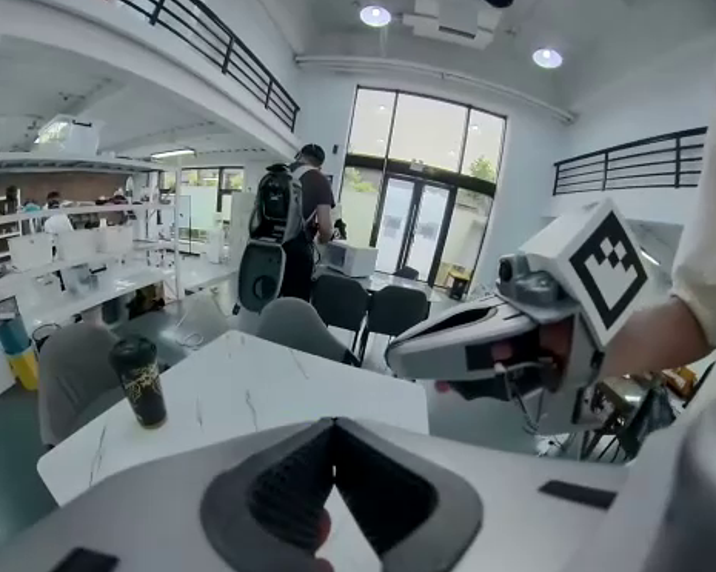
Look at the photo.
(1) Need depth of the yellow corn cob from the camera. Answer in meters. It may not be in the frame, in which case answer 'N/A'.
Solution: N/A
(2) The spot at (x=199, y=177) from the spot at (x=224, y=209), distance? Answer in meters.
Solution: 1.3 m
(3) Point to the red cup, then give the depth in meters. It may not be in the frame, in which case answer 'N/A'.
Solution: N/A
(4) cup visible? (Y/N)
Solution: Y
